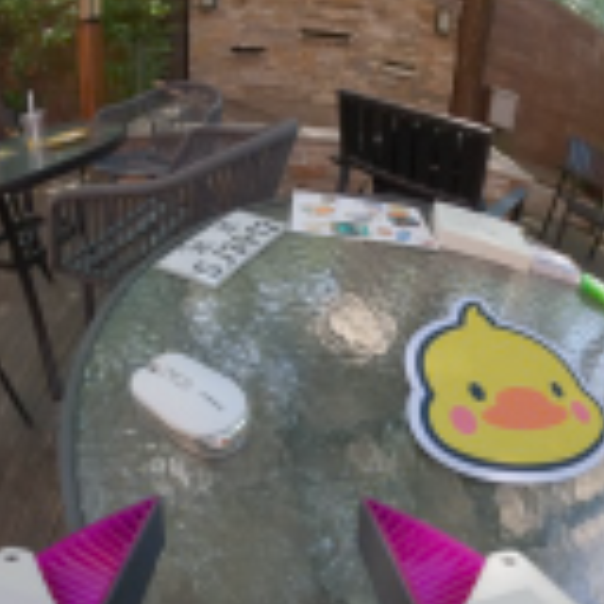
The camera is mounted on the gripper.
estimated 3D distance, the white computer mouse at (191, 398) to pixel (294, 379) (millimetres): 92
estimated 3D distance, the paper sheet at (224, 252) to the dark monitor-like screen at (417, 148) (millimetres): 791
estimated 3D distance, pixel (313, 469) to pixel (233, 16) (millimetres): 4150
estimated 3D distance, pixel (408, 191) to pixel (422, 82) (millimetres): 3212
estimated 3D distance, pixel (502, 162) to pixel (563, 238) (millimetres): 863
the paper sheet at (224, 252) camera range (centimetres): 48
